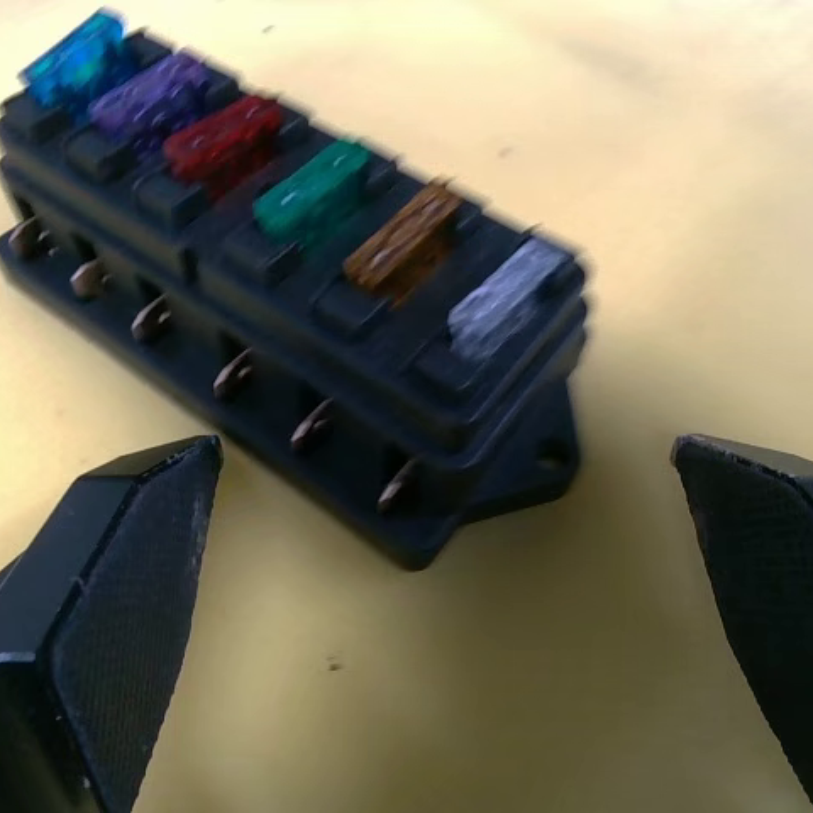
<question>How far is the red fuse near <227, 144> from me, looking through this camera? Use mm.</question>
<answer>100 millimetres</answer>
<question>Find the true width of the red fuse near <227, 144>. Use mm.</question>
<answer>11 millimetres</answer>
